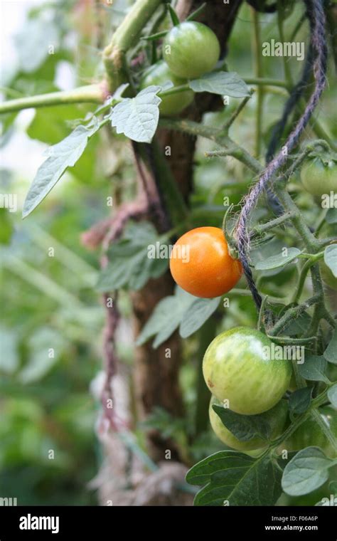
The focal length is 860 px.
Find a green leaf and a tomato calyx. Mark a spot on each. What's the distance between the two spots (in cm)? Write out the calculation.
Green leaf: pixel (58, 164), depth ≈ 39.2 cm
Tomato calyx: pixel (229, 235), depth ≈ 38.1 cm
Offset across the image ≈ 8.4 cm
Depth offset = 39.2 − 38.1 = 1.1 cm
Distance = √(offset across the image² + depth offset²) = √(8.4² + 1.1²) = 8.5 cm
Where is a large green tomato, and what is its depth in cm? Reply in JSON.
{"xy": [245, 371], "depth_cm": 36.5}
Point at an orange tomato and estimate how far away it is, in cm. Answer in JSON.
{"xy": [204, 263], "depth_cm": 37.7}
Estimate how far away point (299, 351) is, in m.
0.382
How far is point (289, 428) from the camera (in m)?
0.386
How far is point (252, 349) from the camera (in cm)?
36.7
